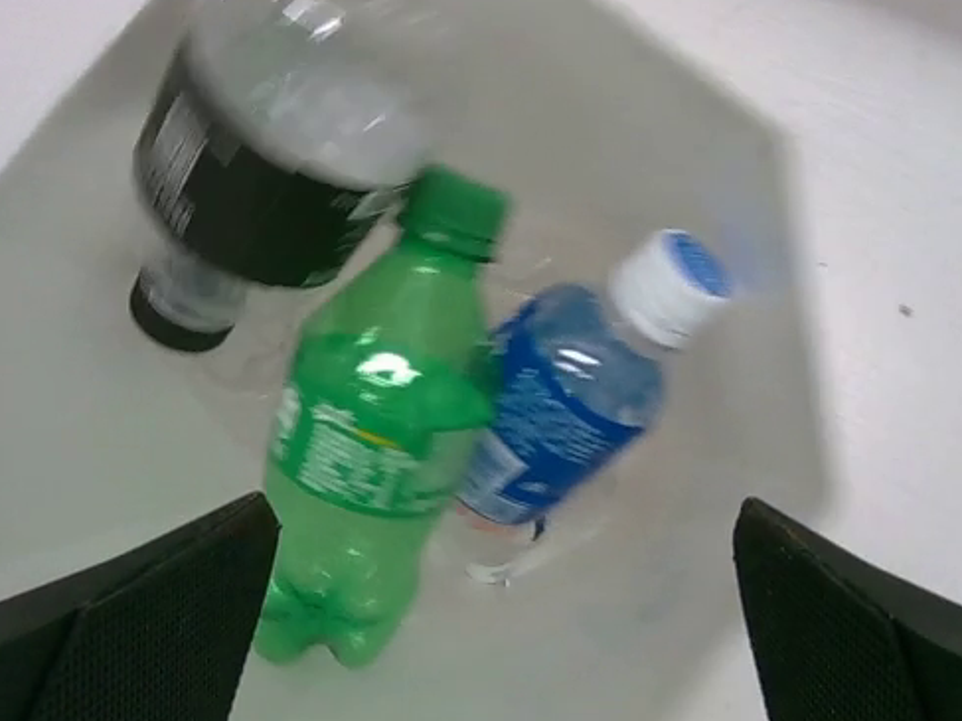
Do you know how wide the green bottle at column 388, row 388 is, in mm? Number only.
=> 54
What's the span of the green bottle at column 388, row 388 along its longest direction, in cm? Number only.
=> 13.8
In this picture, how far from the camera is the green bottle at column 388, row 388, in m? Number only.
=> 0.203
